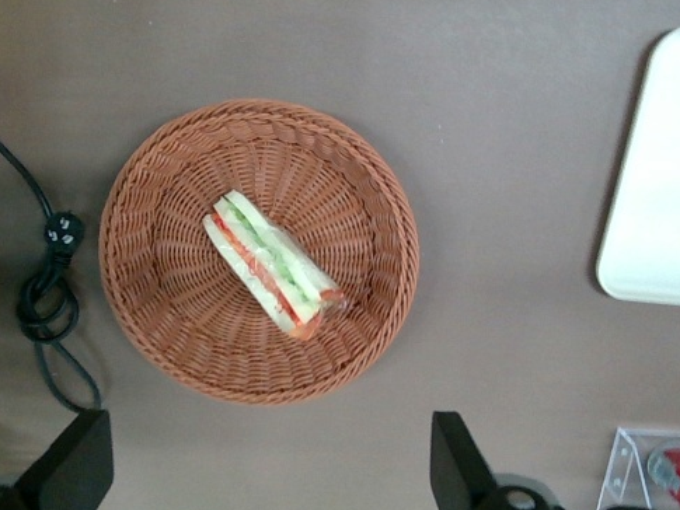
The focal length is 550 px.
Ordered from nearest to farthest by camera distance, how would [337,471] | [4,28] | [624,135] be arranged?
[4,28] < [624,135] < [337,471]

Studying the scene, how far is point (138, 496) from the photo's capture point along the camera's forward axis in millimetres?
631

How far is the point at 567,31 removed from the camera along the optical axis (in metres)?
0.504

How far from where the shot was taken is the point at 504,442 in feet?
2.071

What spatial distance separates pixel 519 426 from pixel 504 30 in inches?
16.67

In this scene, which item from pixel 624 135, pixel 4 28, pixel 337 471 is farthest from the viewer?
pixel 337 471

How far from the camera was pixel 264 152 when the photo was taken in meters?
0.507

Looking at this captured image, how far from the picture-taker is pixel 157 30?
19.10 inches

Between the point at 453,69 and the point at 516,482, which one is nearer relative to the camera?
the point at 453,69

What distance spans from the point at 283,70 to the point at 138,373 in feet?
1.162

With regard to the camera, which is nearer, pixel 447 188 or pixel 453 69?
pixel 453 69

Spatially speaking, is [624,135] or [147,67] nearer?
[147,67]

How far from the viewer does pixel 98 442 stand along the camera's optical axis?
0.453ft

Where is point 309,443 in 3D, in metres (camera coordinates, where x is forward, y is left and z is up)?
(0.621, 0.035, -0.214)

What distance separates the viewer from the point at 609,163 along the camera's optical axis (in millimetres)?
542

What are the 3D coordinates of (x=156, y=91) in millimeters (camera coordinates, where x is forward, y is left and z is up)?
(500, 173, 154)

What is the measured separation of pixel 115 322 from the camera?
1.857ft

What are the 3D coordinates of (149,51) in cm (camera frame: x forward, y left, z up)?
(49.0, 17.6, 18.9)

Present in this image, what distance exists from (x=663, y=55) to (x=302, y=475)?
57.2 cm

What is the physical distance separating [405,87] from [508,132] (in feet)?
0.357

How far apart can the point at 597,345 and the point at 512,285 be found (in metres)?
0.122

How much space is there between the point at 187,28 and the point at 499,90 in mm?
296

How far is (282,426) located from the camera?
0.612 metres
